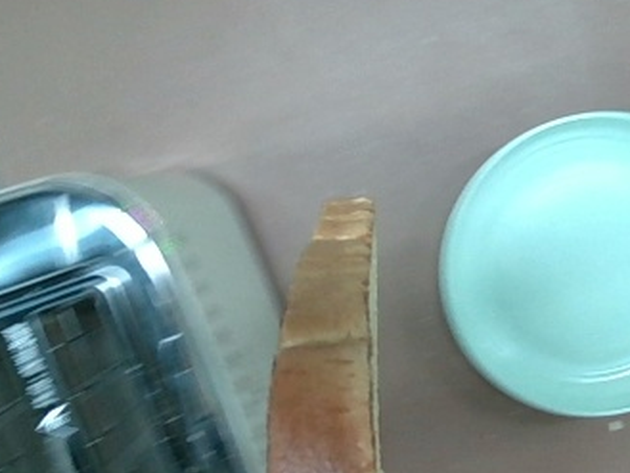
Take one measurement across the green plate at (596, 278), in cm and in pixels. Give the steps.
Actual span ≈ 20.0 cm
Edges: (599, 112), (599, 414)
Span in the image = 414 − 112 = 302 px
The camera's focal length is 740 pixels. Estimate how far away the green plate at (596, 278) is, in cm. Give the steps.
Distance = focal length × actual span ÷ span in the image = 740 × 20.0 ÷ 302 = 49.0 cm
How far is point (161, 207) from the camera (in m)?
0.362
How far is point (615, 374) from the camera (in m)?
0.504
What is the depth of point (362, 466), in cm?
12.2
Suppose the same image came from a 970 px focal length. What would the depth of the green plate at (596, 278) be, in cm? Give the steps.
Distance = focal length × actual span ÷ span in the image = 970 × 20.0 ÷ 302 = 64.2 cm
